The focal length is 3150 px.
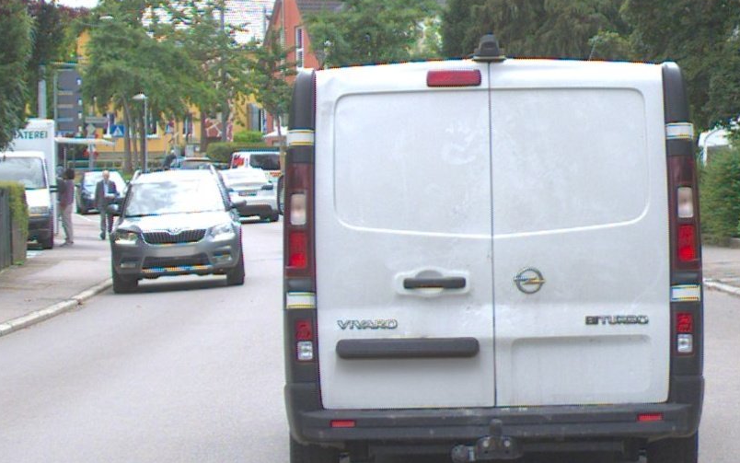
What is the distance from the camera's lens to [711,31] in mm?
58080

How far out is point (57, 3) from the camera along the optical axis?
40.7m

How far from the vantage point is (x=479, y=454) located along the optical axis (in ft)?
43.1

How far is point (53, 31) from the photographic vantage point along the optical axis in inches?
1659

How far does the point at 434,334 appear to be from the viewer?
13227 mm

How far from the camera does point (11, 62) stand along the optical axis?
41.8 meters

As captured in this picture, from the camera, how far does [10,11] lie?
4245 centimetres

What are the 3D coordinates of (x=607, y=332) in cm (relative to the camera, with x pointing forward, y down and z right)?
(1320, 42, 99)

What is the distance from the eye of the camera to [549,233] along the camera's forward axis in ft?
43.3

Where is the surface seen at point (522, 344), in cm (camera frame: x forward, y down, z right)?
(1318, 47, 64)

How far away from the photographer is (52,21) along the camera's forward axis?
42.2m
